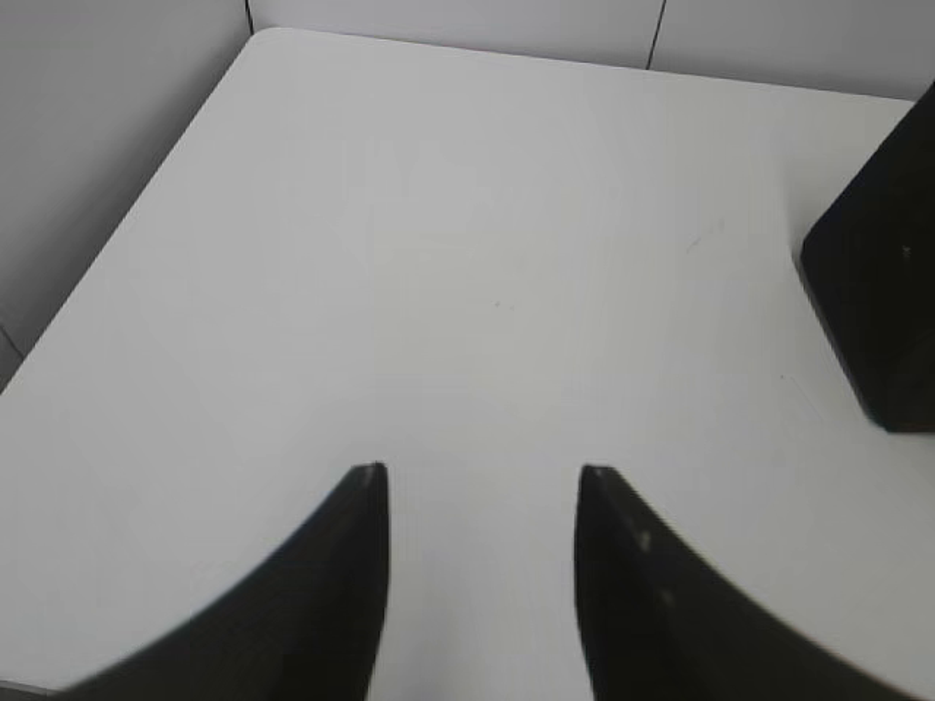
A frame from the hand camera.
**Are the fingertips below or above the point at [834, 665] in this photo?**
above

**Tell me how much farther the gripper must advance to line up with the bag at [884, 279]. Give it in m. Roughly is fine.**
roughly 0.29 meters

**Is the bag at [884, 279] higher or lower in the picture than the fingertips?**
higher

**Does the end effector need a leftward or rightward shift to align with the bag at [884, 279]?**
right

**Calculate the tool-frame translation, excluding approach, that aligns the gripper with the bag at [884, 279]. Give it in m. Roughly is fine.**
0.23 meters right, 0.04 meters down

